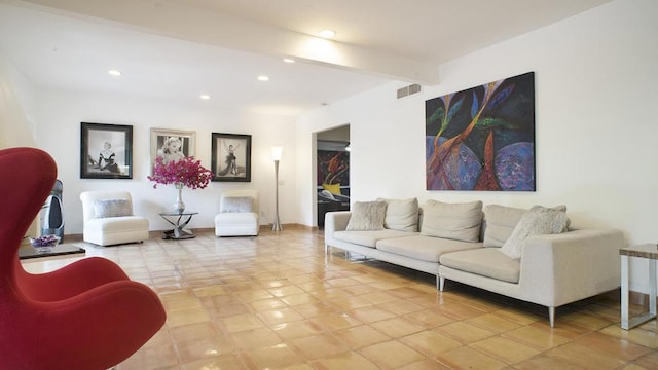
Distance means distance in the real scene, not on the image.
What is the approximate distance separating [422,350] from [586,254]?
5.16ft

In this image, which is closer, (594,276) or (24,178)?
(24,178)

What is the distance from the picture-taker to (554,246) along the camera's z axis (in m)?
2.55

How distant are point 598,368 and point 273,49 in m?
3.55

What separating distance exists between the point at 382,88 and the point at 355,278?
3.26 meters

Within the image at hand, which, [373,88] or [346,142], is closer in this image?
[373,88]

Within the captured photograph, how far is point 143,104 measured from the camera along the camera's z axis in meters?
7.11

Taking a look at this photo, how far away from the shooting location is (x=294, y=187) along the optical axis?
340 inches

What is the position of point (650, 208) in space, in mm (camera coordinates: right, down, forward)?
(2586, 186, 2924)

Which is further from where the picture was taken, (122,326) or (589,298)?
(589,298)

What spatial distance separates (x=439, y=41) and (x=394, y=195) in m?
2.33

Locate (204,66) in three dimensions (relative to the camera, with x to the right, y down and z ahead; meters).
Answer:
(-1.71, -1.63, 4.98)

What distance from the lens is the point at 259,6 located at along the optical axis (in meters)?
3.24

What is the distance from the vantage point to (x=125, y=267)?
4352 mm

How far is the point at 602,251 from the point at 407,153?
283 centimetres

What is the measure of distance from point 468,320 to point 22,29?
17.0 ft

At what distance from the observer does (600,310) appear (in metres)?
2.88

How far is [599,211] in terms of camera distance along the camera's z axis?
3.23 meters

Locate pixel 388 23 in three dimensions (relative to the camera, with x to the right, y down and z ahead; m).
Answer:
(0.58, -1.60, 3.59)

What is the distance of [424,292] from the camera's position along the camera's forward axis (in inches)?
133

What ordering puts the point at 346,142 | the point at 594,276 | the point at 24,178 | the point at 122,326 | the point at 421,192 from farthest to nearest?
the point at 346,142
the point at 421,192
the point at 594,276
the point at 122,326
the point at 24,178

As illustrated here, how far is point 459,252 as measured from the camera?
3328 mm

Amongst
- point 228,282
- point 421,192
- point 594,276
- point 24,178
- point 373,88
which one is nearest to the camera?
point 24,178
